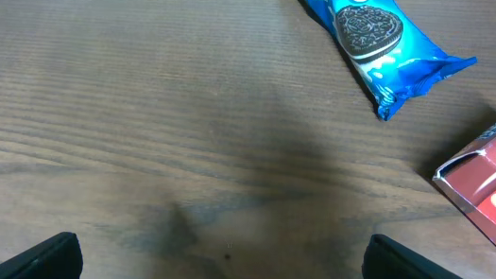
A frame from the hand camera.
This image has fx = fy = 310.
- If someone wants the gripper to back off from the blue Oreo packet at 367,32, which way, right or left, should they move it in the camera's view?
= left
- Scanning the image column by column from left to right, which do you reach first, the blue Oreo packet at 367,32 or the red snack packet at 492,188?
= the blue Oreo packet
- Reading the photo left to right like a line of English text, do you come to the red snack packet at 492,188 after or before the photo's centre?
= after
